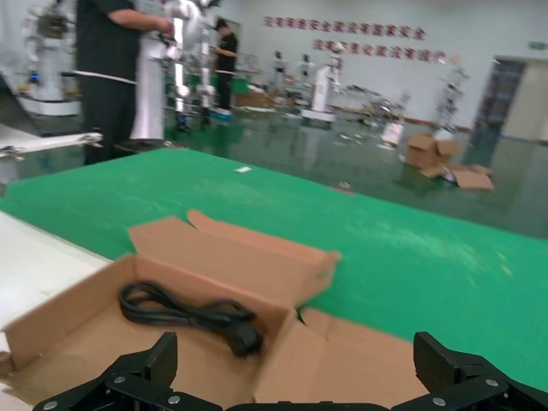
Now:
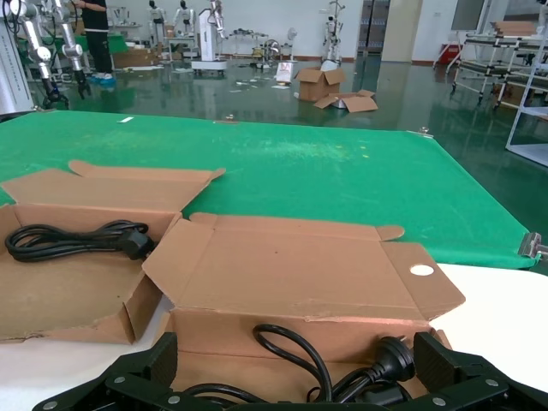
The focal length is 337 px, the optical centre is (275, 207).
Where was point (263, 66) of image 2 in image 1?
[370, 123]
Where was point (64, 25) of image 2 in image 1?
[205, 69]
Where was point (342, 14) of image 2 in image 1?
[465, 84]
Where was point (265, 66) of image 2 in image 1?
[373, 124]
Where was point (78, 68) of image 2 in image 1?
[206, 105]
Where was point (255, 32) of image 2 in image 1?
[368, 90]
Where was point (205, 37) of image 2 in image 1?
[320, 89]
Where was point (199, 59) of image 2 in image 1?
[310, 108]
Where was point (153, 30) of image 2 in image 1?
[274, 77]
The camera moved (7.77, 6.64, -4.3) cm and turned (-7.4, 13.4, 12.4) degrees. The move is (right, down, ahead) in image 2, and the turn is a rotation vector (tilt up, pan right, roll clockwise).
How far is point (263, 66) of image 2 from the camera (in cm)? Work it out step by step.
Same point in image 1: (370, 123)
Lens distortion: small
Corrected for the turn = (370, 123) rotated by (7.4, -13.4, -12.4) degrees = (267, 68)
Parallax in x = 267 - 263 = 4 px, too small to triangulate
Estimated depth ≈ 560.1 cm
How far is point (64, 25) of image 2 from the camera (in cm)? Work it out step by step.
Same point in image 1: (205, 69)
Lens distortion: small
Corrected for the turn = (205, 69) rotated by (7.4, -13.4, -12.4) degrees = (70, 30)
Parallax in x = 70 - 64 = 6 px, too small to triangulate
Estimated depth ≈ 240.5 cm
